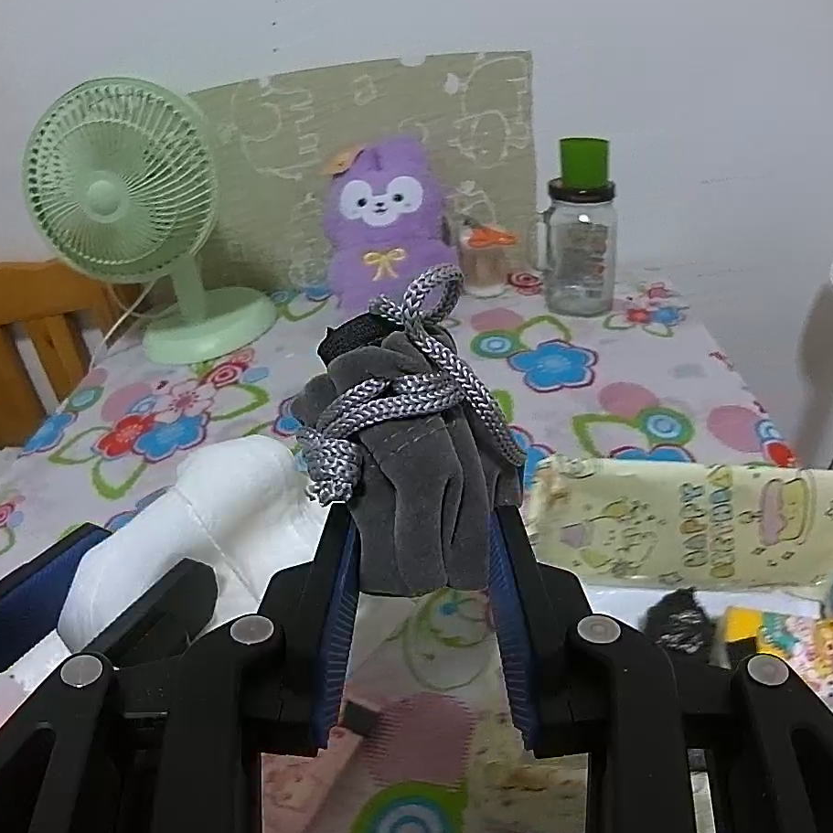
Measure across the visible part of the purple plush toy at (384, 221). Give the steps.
Physical span ~ 13.4 cm
Opposite edges: (329, 241), (443, 202)
Span in pixels = sqrt((443 - 329)**2 + (241 - 202)**2) = 120 px
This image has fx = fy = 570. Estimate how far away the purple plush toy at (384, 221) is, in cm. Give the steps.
Depth = focal length * physical span / span in pixels = 570 * 13.4 / 120 = 63.6 cm
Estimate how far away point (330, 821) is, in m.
0.20
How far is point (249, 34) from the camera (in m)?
0.57
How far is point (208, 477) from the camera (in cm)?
13.6
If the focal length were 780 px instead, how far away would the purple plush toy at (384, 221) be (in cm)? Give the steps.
Depth = focal length * physical span / span in pixels = 780 * 13.4 / 120 = 87.1 cm
